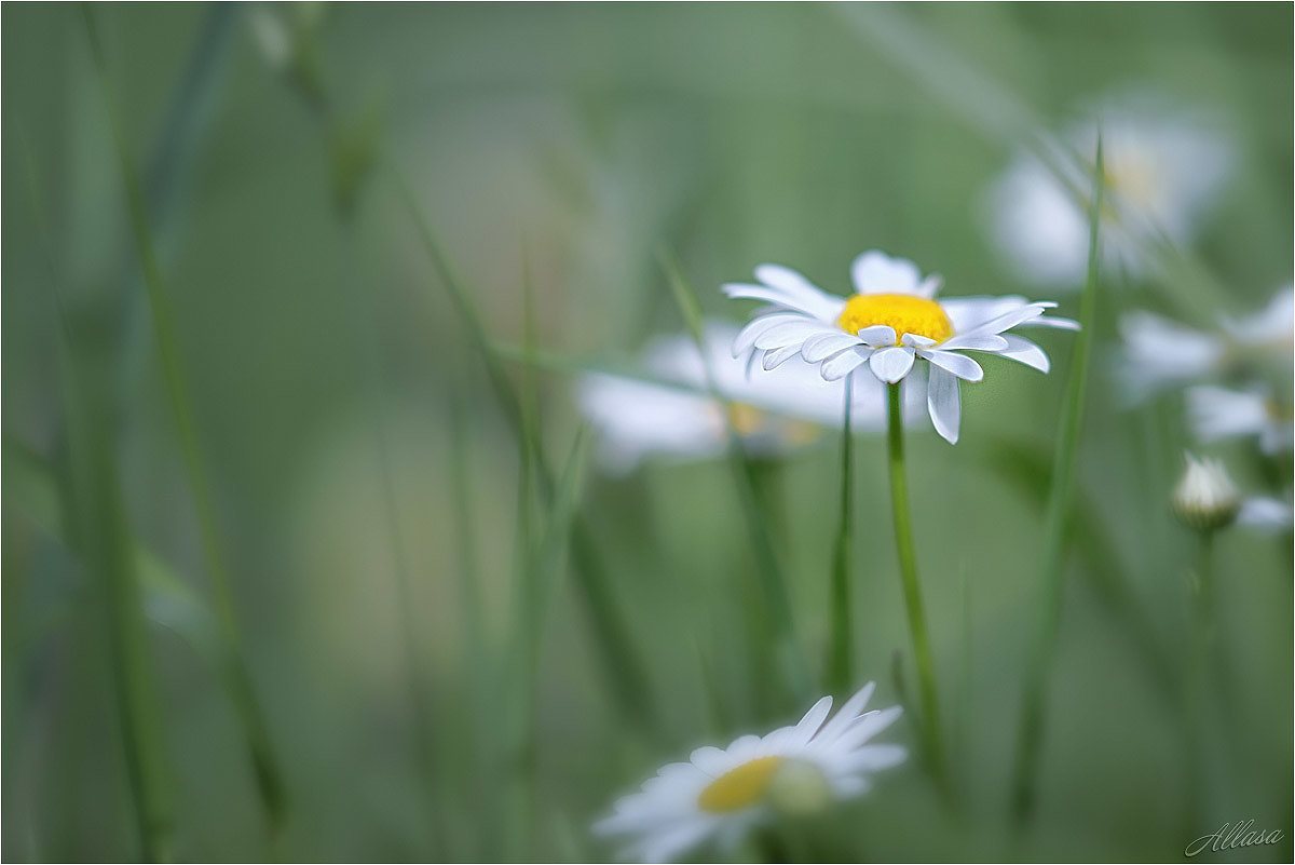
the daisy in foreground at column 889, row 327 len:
4 centimetres
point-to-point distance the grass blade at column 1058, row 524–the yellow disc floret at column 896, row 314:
3 centimetres
